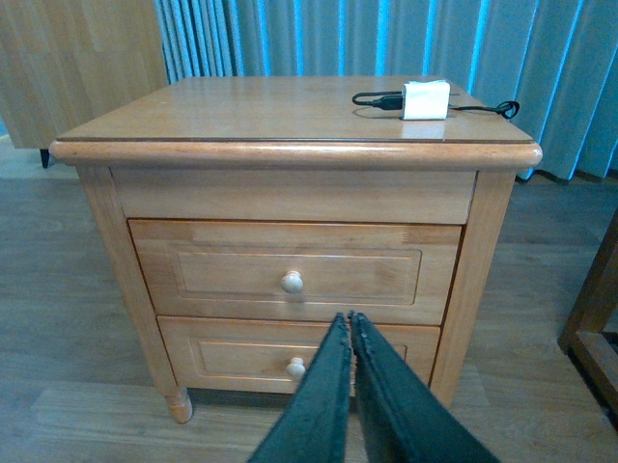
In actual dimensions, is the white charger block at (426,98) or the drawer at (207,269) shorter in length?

the white charger block

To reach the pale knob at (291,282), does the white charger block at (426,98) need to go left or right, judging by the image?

left

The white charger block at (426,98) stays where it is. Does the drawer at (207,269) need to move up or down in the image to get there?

up

